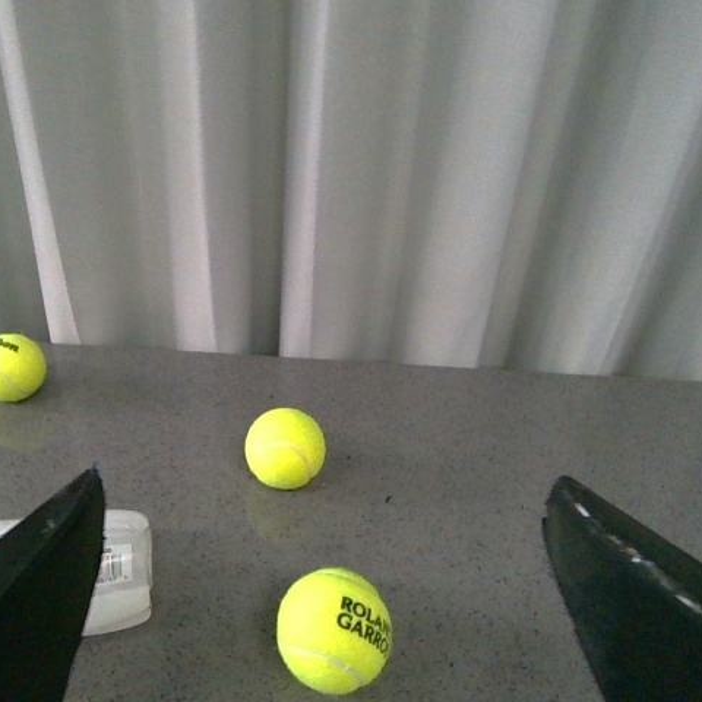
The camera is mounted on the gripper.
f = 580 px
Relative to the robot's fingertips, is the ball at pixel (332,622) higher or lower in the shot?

The ball at pixel (332,622) is lower in the shot.

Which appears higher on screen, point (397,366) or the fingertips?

In the 2D image, point (397,366) appears higher than the fingertips.

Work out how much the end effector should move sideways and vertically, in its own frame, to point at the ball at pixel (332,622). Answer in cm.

You'd move 2.8 centimetres right and 21.6 centimetres down.

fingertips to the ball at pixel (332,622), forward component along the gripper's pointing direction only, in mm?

128 millimetres from the fingertips.

